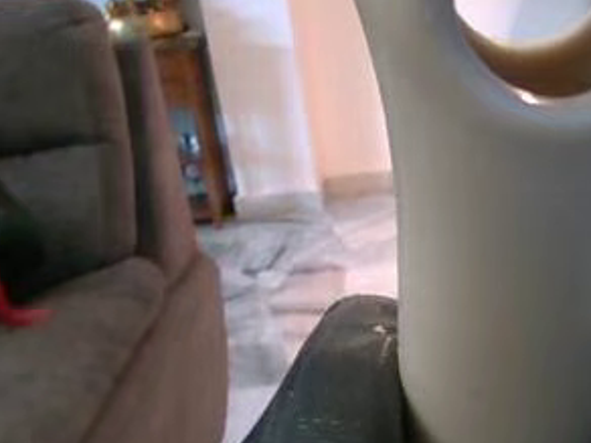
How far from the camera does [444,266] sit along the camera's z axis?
65mm

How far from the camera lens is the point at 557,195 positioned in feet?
0.197

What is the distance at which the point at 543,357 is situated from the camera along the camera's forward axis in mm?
61

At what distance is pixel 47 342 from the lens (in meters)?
0.973

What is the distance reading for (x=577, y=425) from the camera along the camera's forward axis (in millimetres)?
65

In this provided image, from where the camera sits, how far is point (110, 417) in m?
0.950

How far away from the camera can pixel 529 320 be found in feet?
0.199
